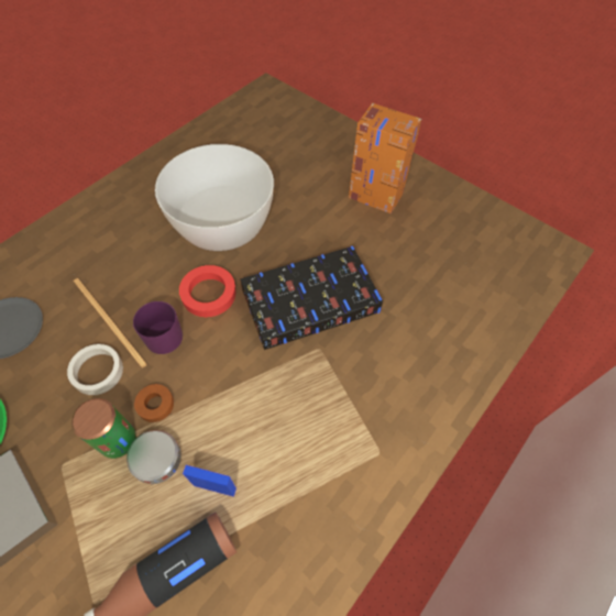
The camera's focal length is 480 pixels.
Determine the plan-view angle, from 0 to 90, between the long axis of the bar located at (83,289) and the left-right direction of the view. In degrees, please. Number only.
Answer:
48
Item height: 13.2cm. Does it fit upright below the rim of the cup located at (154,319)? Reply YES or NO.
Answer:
NO
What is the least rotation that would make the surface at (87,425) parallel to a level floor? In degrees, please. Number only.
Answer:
0
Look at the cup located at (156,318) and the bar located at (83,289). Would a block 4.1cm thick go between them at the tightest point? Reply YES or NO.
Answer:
NO
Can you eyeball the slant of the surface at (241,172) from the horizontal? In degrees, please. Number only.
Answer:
73
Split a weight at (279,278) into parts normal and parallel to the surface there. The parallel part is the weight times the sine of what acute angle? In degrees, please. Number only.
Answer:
0
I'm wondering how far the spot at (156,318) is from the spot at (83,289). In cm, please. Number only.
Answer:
18.6
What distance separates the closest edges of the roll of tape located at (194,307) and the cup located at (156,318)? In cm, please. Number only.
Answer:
3.6
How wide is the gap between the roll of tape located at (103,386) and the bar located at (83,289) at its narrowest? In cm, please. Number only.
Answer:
2.0
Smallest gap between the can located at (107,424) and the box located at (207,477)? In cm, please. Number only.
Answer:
12.7
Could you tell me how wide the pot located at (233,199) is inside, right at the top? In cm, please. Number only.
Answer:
24.8
